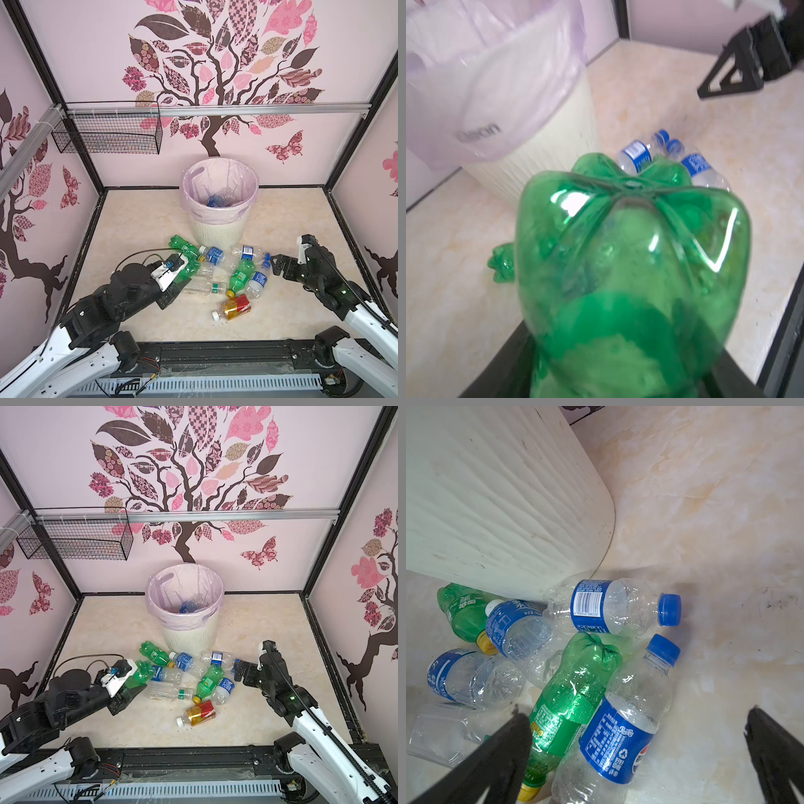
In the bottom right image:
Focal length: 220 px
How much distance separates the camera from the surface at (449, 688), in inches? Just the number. 12.6
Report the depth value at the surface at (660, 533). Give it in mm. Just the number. 277
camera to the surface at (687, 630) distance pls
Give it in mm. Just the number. 229
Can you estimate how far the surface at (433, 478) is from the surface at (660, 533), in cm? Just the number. 21.7
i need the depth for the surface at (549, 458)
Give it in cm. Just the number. 21.0
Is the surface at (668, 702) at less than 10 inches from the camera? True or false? true
